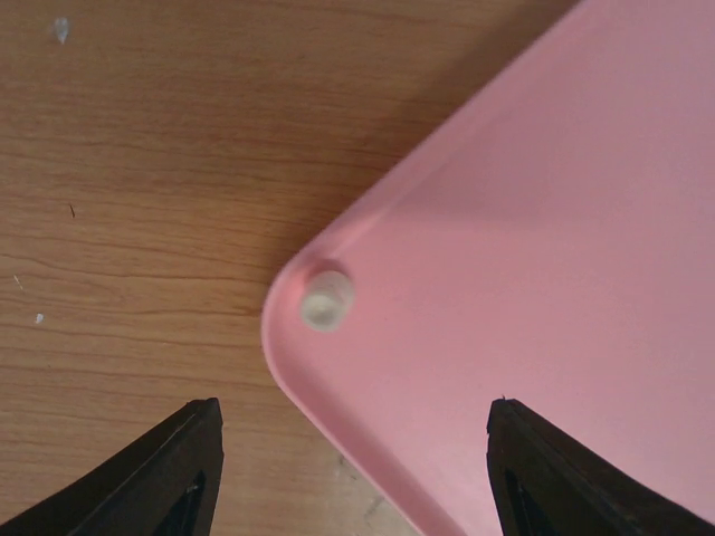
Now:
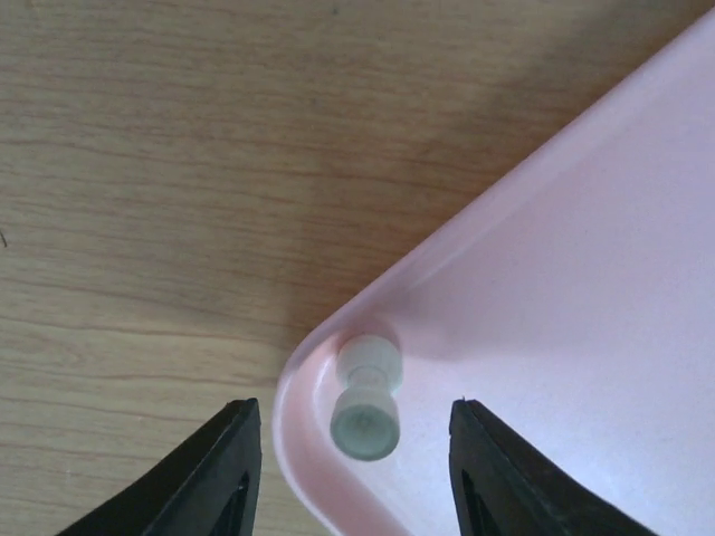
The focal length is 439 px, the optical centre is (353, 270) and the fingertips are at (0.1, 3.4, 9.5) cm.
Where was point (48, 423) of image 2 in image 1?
[94, 351]
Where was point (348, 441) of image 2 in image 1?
[313, 322]
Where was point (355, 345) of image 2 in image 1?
[317, 277]
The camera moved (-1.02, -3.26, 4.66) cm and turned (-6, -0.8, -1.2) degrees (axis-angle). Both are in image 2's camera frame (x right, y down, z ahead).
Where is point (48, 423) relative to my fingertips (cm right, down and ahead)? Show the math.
In image 1: (94, 351)
Lens distortion: small
Without the rotation = (94, 351) rotated by (6, 0.8, 1.2) degrees = (104, 299)
Parallax in y = 299 - 423 = -124 px
Pixels from centre = 299 - 270 = 29 px
Depth = (focal length * move down - pixels from centre * move ahead) / parallax = (439 * (-3.26) - 29 * 4.66) / (-124) = (-1431.14 - 135.14) / (-124) = -1566.28 / (-124) = 12.6 cm
Right of the camera ~ -8.9 cm
Down from the camera ~ 4.5 cm
From the fingertips = (right, down, depth) - fingertips = (-8.9, 4.5, 12.6) - (0.1, 3.4, 9.5) = (-9.0, 1.1, 3.1) cm
If I closed now, would that point be between the fingertips? no
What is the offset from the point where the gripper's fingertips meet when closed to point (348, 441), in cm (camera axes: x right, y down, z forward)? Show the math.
In image 1: (313, 322)
Lens distortion: small
Without the rotation = (313, 322) rotated by (6, 0.8, 1.2) degrees = (319, 275)
Parallax in y = 275 - 441 = -166 px
Pixels from centre = 275 - 270 = 5 px
Depth = (focal length * move down - pixels from centre * move ahead) / parallax = (439 * (-3.26) - 5 * 4.66) / (-166) = (-1431.14 - 23.3) / (-166) = -1454.44 / (-166) = 8.8 cm
Right of the camera = (x - centre x) * depth / focal length = (348 - 353) * 8.8 / 439 = -0.1 cm
Down from the camera = (y - centre y) * depth / focal length = (441 - 270) * 8.8 / 439 = 3.4 cm
From the fingertips = (right, down, depth) - fingertips = (-0.1, 3.4, 8.8) - (0.1, 3.4, 9.5) = (-0.2, 0.0, -0.7) cm
If I closed now, would that point be between the fingertips? yes
